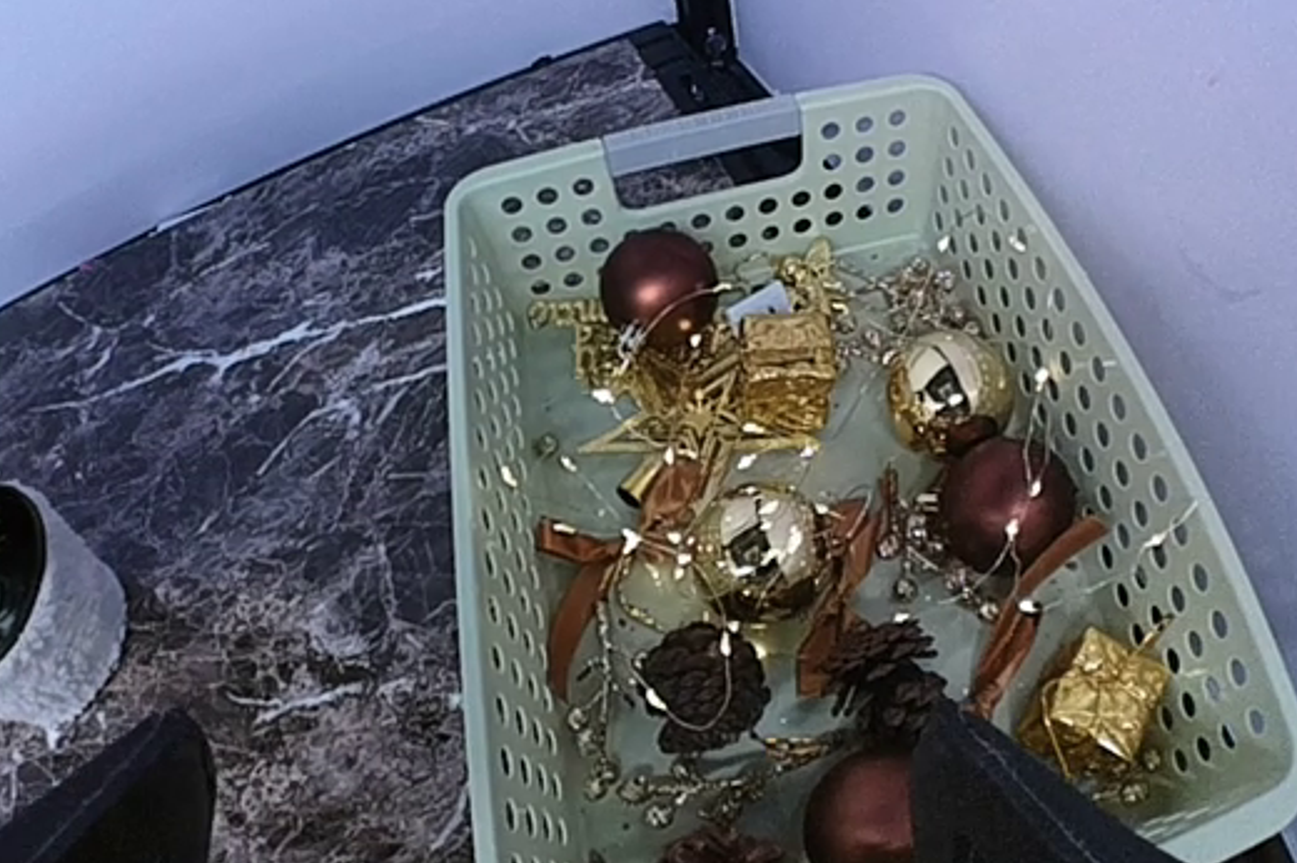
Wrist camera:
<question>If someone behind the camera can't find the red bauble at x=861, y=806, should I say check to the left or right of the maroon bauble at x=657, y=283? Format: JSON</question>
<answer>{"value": "right"}</answer>
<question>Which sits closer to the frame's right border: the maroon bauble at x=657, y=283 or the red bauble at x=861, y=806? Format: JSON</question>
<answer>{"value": "the red bauble"}</answer>
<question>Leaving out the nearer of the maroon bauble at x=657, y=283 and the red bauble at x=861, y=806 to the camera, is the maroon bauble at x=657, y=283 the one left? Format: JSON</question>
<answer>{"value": "yes"}</answer>
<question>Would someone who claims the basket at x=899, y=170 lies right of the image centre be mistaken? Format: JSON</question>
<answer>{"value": "no"}</answer>
